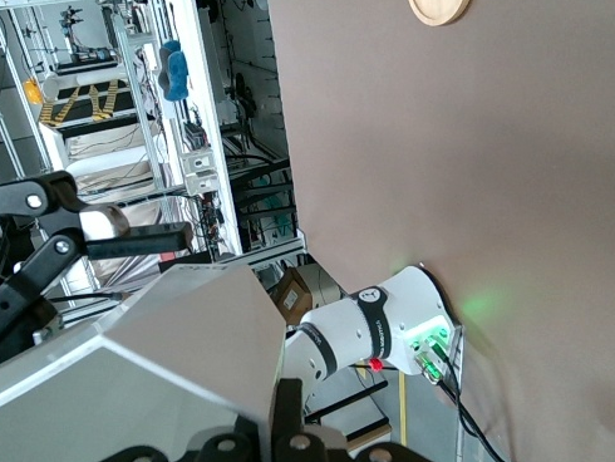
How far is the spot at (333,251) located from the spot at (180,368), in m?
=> Approximately 1.235m
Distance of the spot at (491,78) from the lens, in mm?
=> Approximately 620mm
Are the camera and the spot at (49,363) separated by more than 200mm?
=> No
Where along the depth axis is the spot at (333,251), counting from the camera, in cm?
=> Approximately 137.2cm
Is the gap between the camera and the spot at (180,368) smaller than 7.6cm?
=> No
